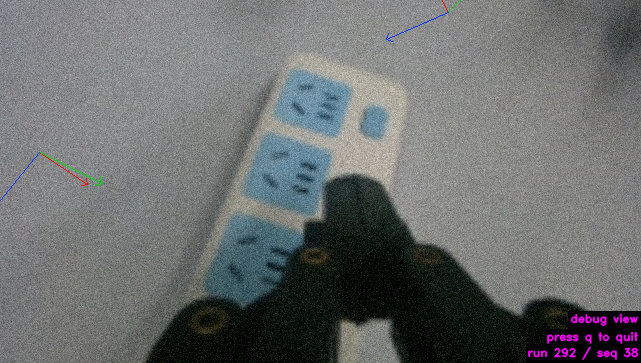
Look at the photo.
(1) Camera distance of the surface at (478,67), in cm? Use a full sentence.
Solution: The surface at (478,67) lies at roughly 23.5 cm from the camera.
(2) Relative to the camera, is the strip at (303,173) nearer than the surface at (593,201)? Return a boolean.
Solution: True
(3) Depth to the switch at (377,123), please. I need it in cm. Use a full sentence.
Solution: From the viewpoint of this photo, the switch at (377,123) is 16.7 cm away.
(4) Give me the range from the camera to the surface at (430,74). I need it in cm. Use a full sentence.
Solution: From where the picture was taken, the surface at (430,74) is about 22.6 cm away.
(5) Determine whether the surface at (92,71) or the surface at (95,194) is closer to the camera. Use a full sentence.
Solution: Comparing how far the surface at (92,71) and the surface at (95,194) are from the camera, the nearer is the surface at (95,194).
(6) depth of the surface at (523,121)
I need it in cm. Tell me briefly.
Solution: The depth of the surface at (523,121) is 22.2 cm.
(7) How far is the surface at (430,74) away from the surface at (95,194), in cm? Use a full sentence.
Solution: Measured in 3D, the distance from the surface at (430,74) to the surface at (95,194) is 21.5 cm.
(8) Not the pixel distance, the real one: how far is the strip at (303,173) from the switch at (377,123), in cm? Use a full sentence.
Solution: The estimated distance from the switch at (377,123) to the strip at (303,173) is 4.8 cm.
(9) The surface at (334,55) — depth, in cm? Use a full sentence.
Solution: The range from the camera to the surface at (334,55) is 22.1 cm.
